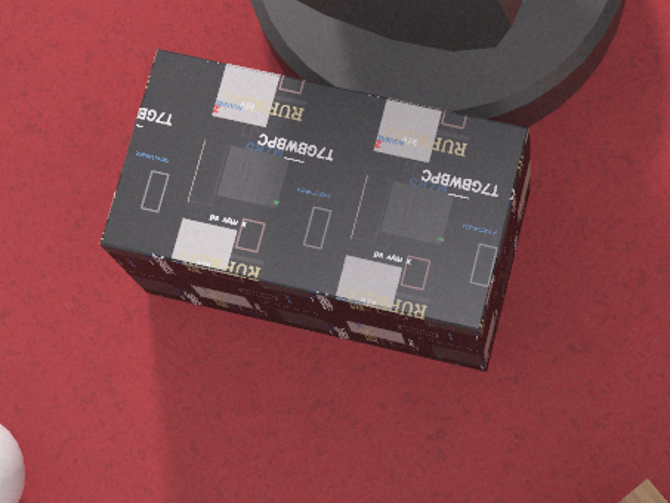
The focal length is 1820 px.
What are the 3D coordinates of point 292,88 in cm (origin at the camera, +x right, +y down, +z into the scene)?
(-1.4, -5.2, 58.2)

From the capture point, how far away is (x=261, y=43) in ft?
2.182

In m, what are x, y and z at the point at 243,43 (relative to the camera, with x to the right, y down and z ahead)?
(-0.034, -0.076, 0.666)

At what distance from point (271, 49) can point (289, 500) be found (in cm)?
15.9

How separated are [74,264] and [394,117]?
0.144m

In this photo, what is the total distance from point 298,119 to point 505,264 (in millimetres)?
84

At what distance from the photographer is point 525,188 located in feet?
2.018

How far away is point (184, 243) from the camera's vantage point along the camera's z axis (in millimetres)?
573

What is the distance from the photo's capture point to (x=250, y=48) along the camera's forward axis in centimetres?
66.5

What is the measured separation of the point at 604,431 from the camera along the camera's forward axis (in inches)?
24.34

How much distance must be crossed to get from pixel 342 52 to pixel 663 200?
12.4 cm

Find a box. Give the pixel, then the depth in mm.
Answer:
[321, 207], 571 mm

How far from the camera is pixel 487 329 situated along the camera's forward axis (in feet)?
1.912

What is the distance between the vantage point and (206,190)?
577mm

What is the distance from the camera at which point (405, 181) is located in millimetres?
570
